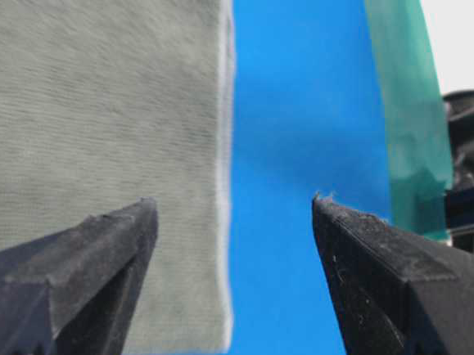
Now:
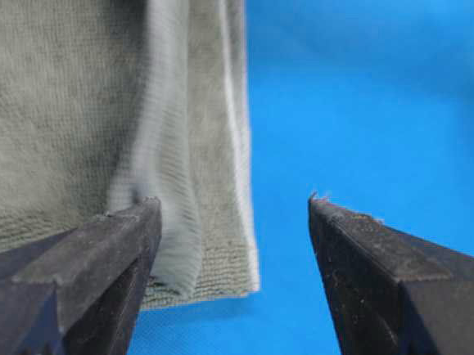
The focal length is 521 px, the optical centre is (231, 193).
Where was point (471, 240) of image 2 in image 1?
hidden
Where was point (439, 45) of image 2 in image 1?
[344, 158]
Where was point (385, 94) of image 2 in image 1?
[292, 197]
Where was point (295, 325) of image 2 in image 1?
out of view
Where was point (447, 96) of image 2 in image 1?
[345, 204]
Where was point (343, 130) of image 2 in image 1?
[250, 226]
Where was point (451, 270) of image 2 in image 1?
on the gripper
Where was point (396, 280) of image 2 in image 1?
on the gripper
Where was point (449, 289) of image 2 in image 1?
on the gripper
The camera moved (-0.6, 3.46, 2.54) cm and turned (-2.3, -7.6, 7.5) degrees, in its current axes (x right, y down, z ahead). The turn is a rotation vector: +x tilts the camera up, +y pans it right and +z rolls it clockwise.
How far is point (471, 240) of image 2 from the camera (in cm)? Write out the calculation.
Same point in image 1: hidden, so can't triangulate
Depth: about 26.5 cm
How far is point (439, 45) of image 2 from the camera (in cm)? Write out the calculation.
Same point in image 1: (344, 158)
Lens distortion: small
Corrected for the turn = (344, 158) rotated by (2.3, 7.6, -7.5) degrees = (412, 115)
Parallax in y = 115 - 45 = 70 px
Pixels from centre = 115 - 193 = -78 px
Depth = (focal length * move down - pixels from centre * move ahead) / parallax = (521 * 3.46 - (-78) * 2.54) / 70 = (1802.66 - (-198.12)) / 70 = 2000.78 / 70 = 28.6 cm
